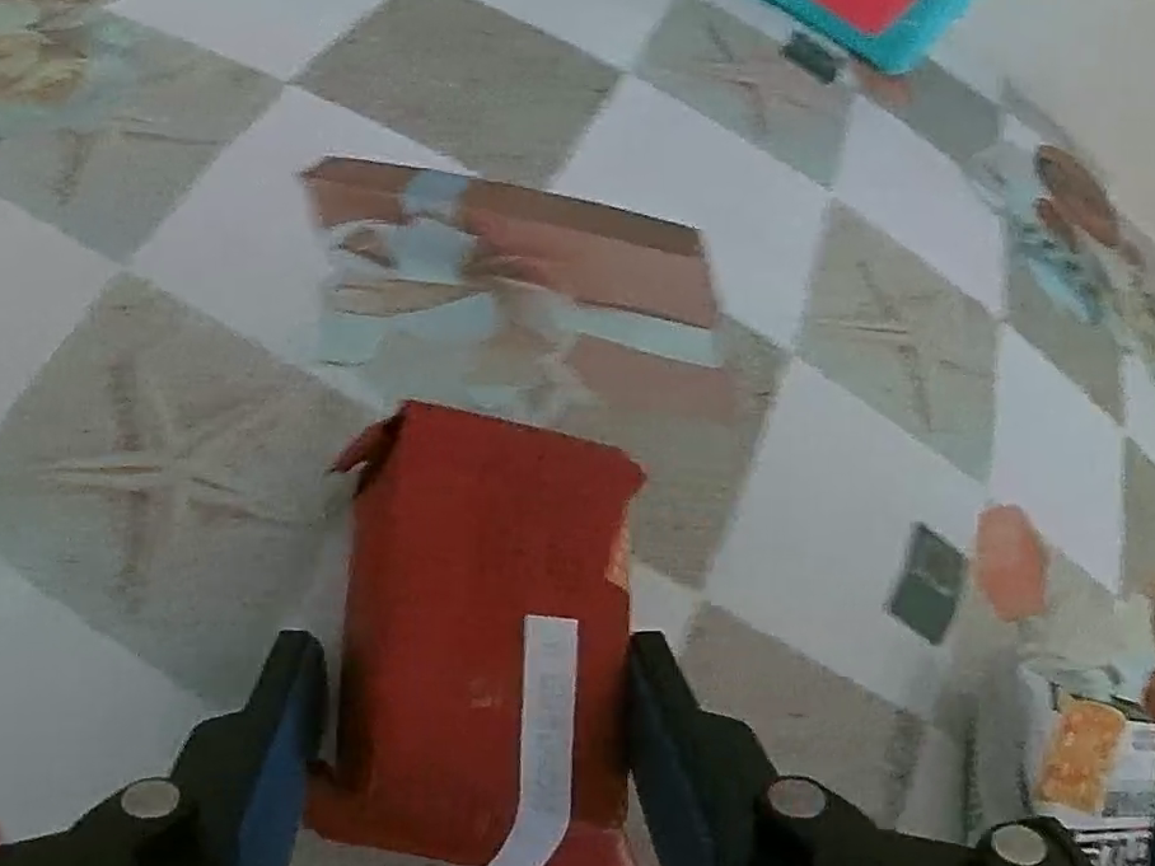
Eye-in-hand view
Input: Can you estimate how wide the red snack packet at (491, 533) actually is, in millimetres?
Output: 41mm
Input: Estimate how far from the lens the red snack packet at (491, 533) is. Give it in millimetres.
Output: 114mm
